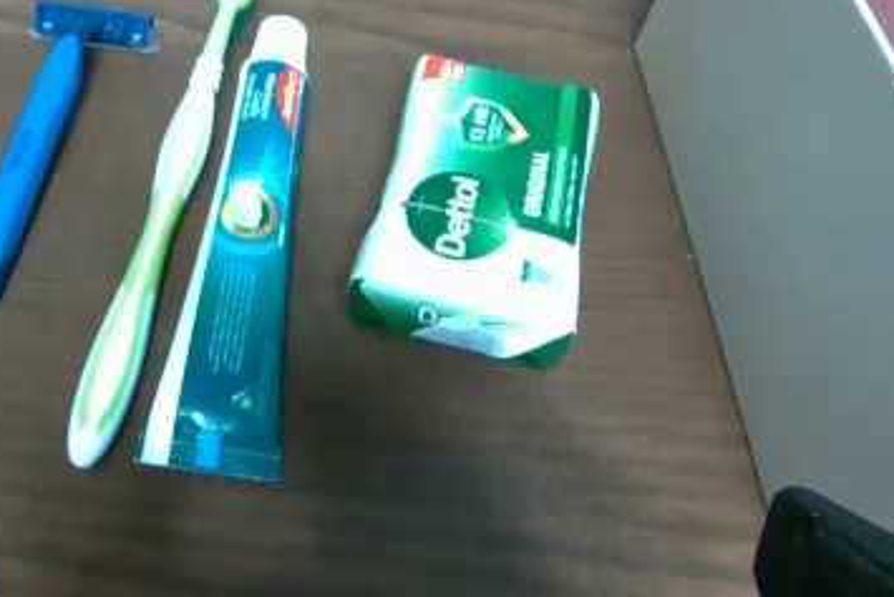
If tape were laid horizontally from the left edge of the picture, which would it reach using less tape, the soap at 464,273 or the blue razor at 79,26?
The blue razor
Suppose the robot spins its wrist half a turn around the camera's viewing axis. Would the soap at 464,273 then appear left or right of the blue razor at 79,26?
Left
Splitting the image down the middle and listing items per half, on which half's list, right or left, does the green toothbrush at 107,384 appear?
Left
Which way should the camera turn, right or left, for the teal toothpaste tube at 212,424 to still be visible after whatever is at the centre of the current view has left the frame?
Left
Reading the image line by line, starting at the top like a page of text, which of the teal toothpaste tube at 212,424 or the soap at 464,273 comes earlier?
The soap
